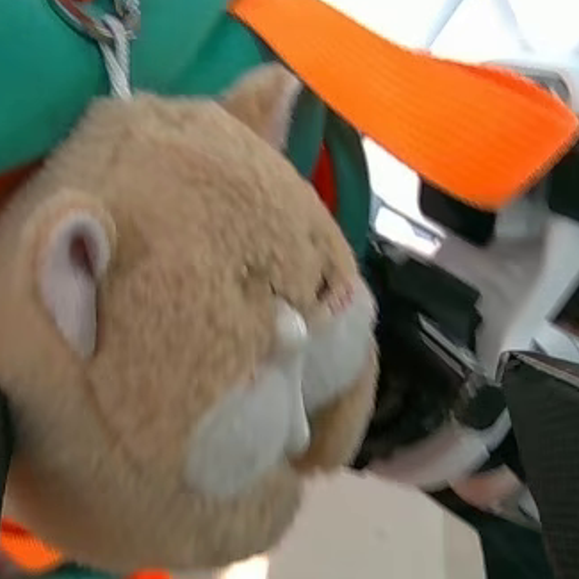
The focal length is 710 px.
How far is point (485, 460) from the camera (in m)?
0.19
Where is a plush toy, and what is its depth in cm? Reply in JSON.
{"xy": [164, 385], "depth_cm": 9.0}
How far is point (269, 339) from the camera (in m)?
0.09
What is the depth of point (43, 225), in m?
0.09
